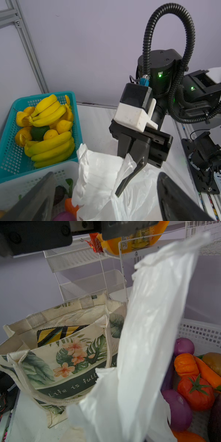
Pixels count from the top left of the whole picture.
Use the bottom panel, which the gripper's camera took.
> Fingertips: closer than 28 cm to the tote near x=67, y=358?
Yep
